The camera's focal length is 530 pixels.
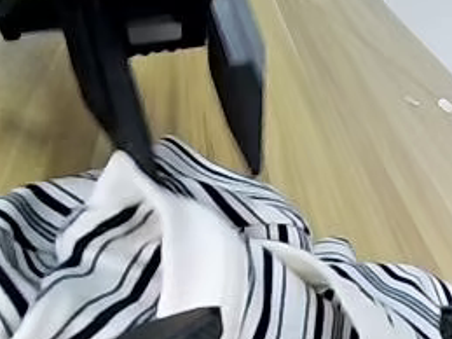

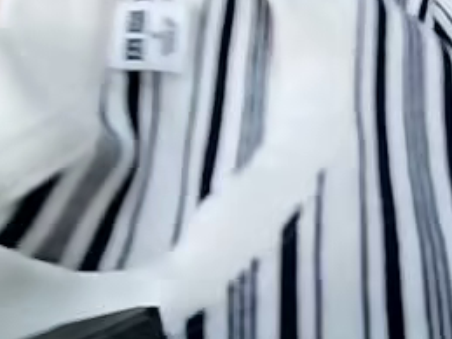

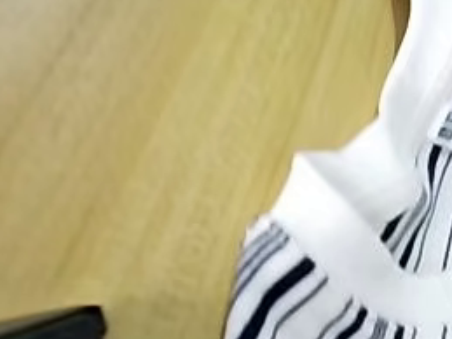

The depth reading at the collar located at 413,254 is 0.149 m.
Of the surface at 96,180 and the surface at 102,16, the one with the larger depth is the surface at 102,16.
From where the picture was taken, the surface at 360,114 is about 0.181 m away.
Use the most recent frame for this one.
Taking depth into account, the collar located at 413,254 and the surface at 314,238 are 0.033 m apart.
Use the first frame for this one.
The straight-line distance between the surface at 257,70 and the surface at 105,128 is 0.054 m.
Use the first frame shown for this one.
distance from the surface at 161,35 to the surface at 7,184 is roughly 0.084 m
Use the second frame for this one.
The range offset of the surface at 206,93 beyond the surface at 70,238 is 0.034 m.
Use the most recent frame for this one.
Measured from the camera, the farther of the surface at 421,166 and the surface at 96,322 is the surface at 421,166.
